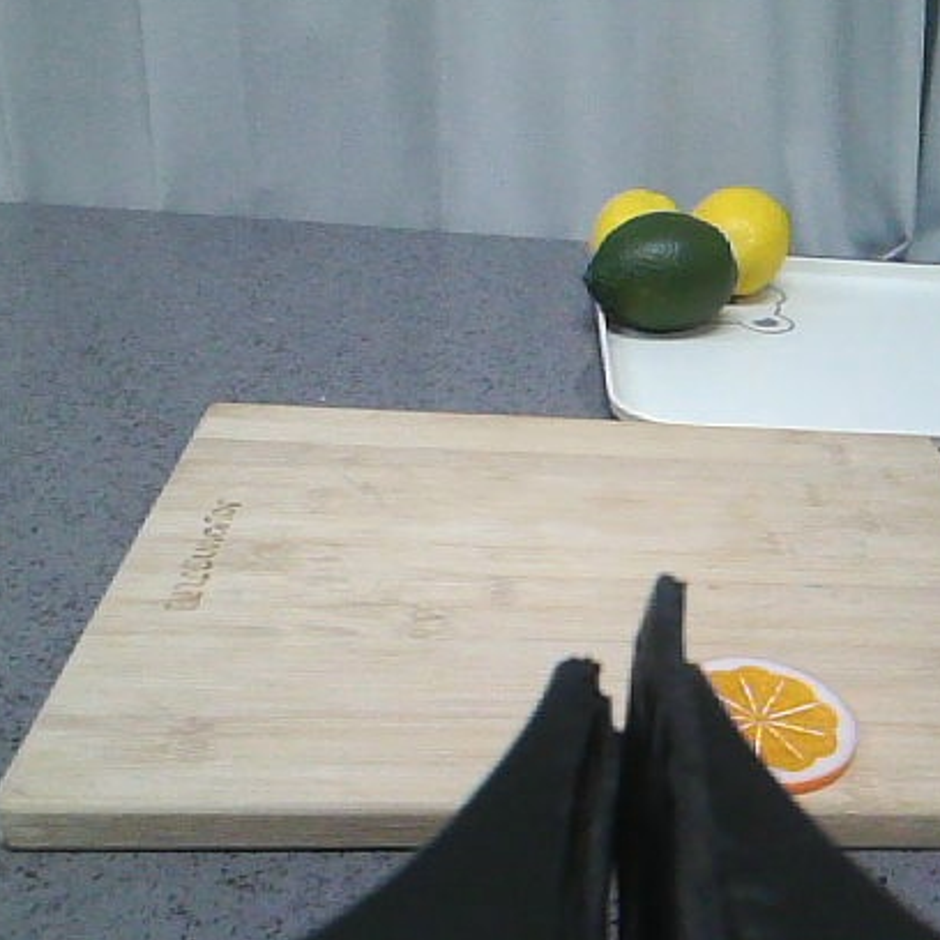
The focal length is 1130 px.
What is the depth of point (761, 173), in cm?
80.3
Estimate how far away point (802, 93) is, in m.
0.785
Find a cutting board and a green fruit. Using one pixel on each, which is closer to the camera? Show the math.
Cutting board: at (349, 595), depth ≈ 38.6 cm
Green fruit: at (662, 273), depth ≈ 62.2 cm
Compare the depths: 38.6 < 62.2
Answer: cutting board
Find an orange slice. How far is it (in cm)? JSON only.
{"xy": [793, 722], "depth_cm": 34.3}
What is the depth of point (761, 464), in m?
0.497
